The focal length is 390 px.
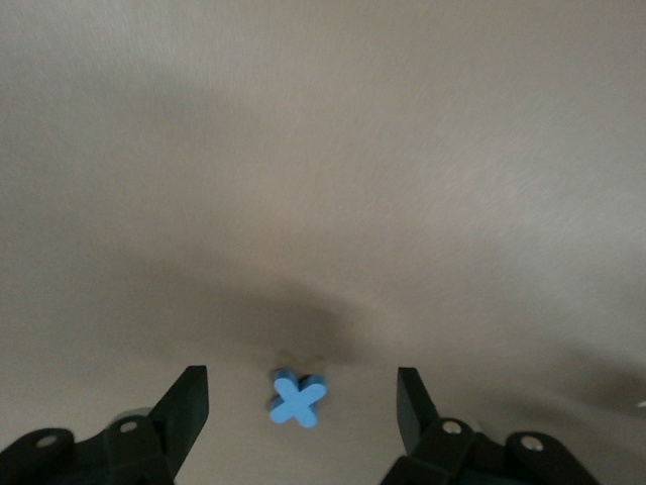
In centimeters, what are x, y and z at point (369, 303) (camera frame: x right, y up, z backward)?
(2.0, -2.6, -18.0)

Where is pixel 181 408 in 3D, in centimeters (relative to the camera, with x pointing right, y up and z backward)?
(-4.7, -5.3, -12.7)

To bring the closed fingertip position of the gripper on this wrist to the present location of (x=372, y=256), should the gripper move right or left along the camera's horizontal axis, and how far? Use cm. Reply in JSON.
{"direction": "right", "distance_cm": 3.1}

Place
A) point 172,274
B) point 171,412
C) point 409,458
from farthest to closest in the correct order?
point 172,274 > point 171,412 > point 409,458

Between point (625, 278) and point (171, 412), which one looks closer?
point (171, 412)

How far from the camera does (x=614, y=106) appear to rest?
16.5 cm

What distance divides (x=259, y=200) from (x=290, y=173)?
0.057 feet

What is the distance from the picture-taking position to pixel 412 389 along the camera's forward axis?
0.13 metres

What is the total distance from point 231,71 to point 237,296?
0.10 meters

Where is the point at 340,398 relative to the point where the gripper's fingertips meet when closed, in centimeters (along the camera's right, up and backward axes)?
(1.7, -1.2, -2.6)

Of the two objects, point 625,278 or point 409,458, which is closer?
point 409,458

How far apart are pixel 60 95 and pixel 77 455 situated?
0.13 m

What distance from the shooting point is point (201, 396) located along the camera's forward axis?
5.84 inches

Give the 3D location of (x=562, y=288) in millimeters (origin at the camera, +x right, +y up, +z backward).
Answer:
(111, -20, -182)

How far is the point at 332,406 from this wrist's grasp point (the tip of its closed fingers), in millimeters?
34

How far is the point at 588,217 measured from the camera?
175 mm

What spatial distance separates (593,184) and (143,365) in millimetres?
220

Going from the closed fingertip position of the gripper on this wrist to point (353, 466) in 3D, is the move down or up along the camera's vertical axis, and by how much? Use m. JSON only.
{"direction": "down", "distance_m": 0.050}

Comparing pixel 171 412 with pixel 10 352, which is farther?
pixel 10 352

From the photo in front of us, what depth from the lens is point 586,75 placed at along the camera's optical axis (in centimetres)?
16.1

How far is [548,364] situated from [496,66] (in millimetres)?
141

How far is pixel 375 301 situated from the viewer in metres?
0.18

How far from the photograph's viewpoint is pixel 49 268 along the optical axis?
170 mm

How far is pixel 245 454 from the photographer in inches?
7.69

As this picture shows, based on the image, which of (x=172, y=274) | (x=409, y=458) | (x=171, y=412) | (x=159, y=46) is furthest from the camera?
(x=172, y=274)

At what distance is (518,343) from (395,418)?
71mm

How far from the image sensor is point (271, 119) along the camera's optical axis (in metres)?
0.16
